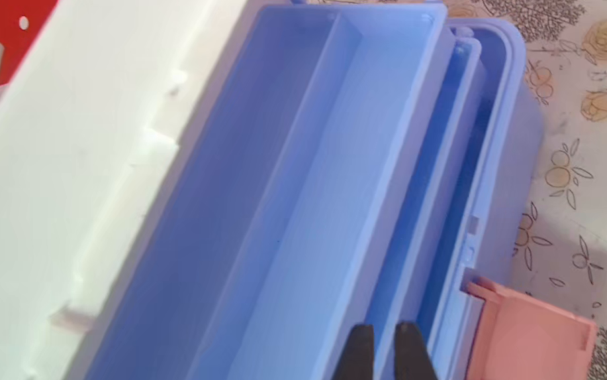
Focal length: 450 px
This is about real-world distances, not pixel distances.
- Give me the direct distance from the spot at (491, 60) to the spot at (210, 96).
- 120 mm.
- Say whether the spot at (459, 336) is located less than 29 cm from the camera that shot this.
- Yes.
